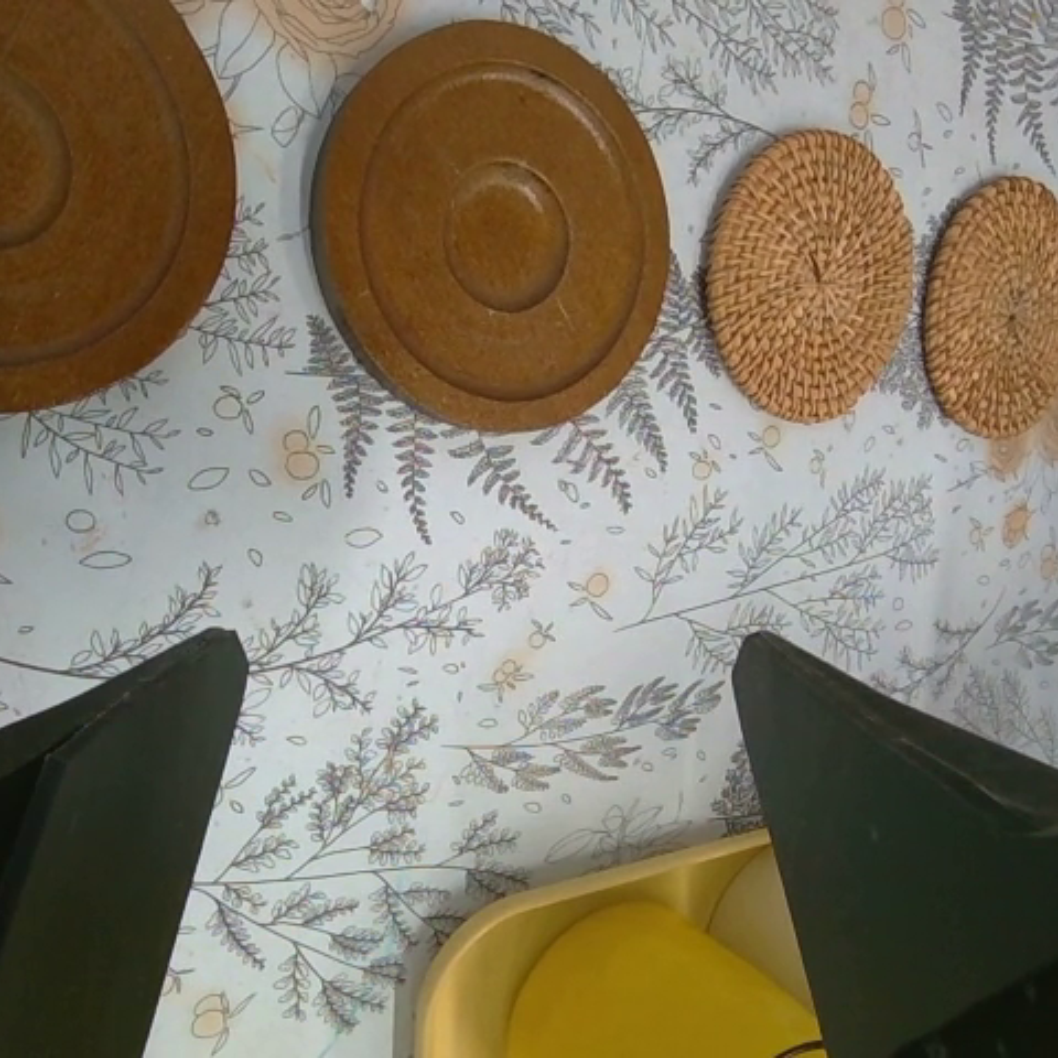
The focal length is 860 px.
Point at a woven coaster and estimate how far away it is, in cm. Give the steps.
Position in the image: (814, 241)
Endpoints: (810, 131), (810, 422)
Size in the image = 422 - 131 = 291 px
Physical size ≈ 9.8 cm
Depth = focal length * physical size / size in the image = 860 * 9.8 / 291 = 29.0 cm
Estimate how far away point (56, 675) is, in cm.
20.8
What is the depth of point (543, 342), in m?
0.248
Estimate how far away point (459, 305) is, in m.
0.235
